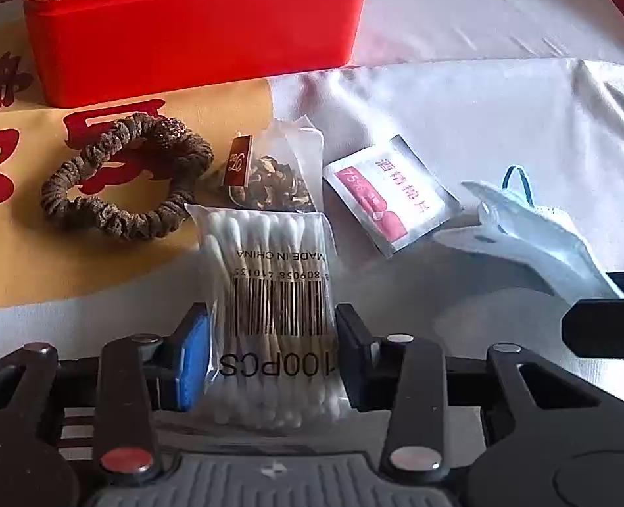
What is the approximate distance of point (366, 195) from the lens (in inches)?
7.92

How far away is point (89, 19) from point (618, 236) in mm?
284

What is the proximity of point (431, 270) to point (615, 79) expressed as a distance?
26.8cm

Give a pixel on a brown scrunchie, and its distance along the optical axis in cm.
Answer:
(126,177), 20.1 cm

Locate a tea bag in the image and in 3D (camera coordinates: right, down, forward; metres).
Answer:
(277,171), at (-0.012, -0.029, 0.175)

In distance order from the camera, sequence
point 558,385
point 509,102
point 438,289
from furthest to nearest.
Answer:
1. point 509,102
2. point 438,289
3. point 558,385

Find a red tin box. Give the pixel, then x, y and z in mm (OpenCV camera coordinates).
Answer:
[198, 36], at (-54, -104, 216)

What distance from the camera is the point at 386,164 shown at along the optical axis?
213mm

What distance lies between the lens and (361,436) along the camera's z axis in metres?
0.147

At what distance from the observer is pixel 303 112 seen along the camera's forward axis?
239 millimetres

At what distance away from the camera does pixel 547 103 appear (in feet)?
0.925

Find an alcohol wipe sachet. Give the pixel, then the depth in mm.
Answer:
[386,191], 204 mm

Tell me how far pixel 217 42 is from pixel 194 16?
20mm

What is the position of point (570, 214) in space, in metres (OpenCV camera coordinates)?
(0.135, -0.017, 0.230)

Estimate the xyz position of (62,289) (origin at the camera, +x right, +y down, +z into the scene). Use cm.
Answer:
(-9.2, 1.5, 16.7)

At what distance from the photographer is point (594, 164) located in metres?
0.258

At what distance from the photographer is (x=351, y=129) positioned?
0.235 metres

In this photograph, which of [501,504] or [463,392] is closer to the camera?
[501,504]

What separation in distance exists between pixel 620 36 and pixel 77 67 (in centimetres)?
46.5

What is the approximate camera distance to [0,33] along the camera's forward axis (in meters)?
0.251

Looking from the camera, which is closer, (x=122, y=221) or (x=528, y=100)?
(x=122, y=221)
